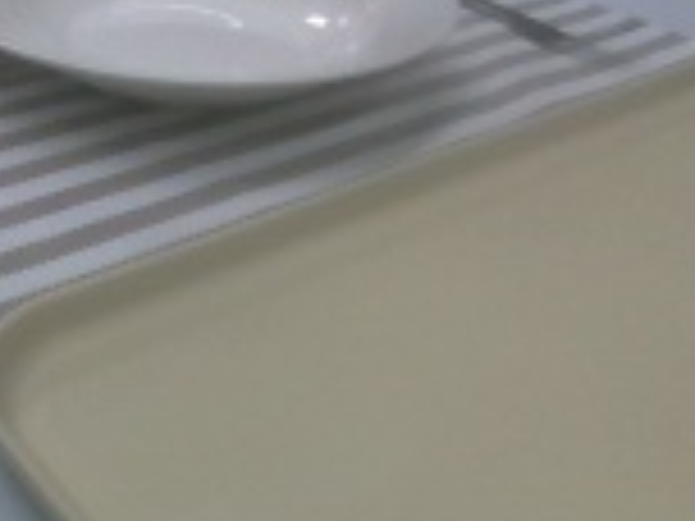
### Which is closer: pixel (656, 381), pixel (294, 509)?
Pixel (294, 509) is closer.

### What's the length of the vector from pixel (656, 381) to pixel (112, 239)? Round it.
Just about 16 cm.

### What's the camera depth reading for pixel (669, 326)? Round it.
I'd say 29 cm.

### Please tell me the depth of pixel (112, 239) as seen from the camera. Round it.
I'd estimate 29 cm.

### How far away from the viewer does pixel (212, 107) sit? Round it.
That's 37 cm.

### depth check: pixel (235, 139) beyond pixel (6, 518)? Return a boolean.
true

